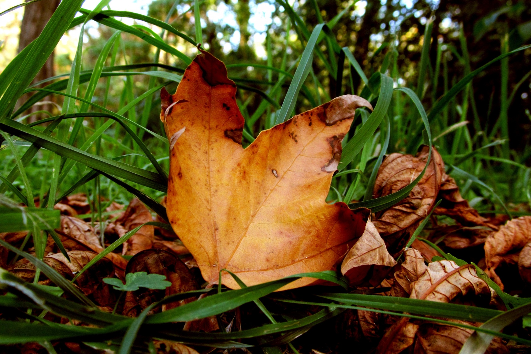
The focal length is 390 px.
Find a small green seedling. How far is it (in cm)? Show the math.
Position in the image: (139, 281)
Opposite edges: (103, 280), (170, 282)
Size in the image = √((170 - 103)² + (282 - 280)²) = 67 px
Actual size ≈ 3.2 cm
Depth = focal length · actual size / size in the image = 390 · 3.2 / 67 = 18.6 cm
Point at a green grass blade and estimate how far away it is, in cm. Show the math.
Position in the image: (414, 307)
Opposite edges: (321, 295), (497, 314)
Size in the image = √((497 - 321)² + (314 - 295)²) = 177 px
Actual size ≈ 7.7 cm
Depth = focal length · actual size / size in the image = 390 · 7.7 / 177 = 17.0 cm
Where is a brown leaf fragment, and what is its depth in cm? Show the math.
Position in the image: (250, 185)
Opposite edges: (180, 82), (321, 269)
Size in the image = √((321 - 180)² + (269 - 82)²) = 234 px
Actual size ≈ 11.9 cm
Depth = focal length · actual size / size in the image = 390 · 11.9 / 234 = 19.8 cm
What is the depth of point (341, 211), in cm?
19.6
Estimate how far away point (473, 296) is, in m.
0.196
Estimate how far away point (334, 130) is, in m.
0.204
